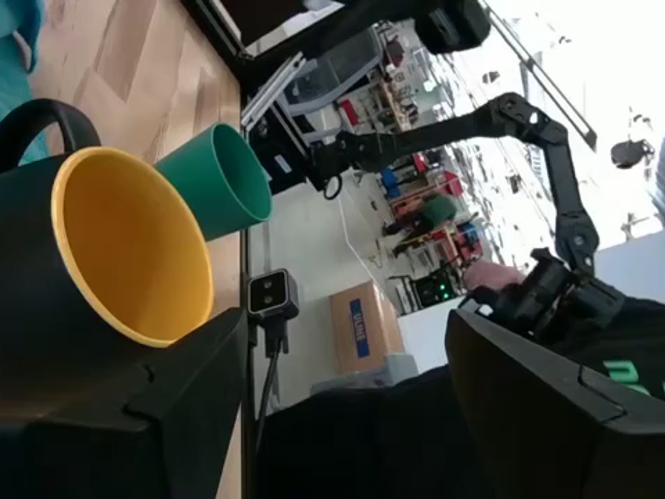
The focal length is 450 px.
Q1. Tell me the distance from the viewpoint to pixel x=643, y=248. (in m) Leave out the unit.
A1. 3.10

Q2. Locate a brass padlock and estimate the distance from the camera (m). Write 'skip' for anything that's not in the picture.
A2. skip

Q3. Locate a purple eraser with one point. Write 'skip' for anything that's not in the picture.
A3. skip

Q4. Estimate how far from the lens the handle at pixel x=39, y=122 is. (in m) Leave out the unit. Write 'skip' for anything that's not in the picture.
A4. 0.21

